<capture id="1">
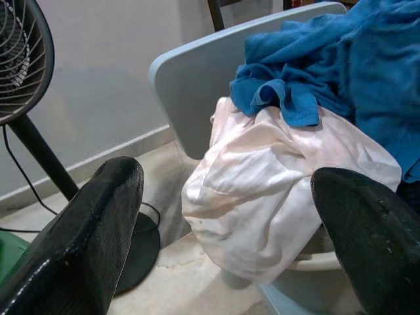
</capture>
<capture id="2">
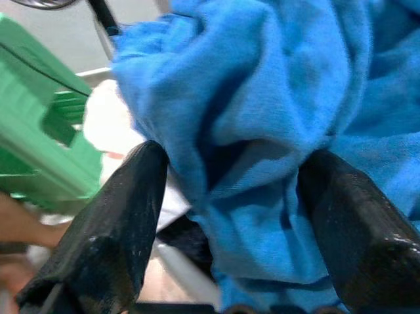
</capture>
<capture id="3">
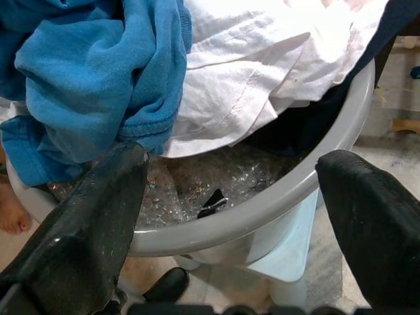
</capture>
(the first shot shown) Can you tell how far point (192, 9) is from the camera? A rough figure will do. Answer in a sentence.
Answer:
Its depth is about 97 centimeters.
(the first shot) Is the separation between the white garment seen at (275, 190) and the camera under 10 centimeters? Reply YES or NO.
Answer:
NO
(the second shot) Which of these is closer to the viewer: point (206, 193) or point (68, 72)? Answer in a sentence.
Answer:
Point (206, 193) is the nearer one.
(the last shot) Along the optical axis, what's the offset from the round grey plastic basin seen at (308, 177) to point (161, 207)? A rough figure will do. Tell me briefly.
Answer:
Estimated 5 centimeters.
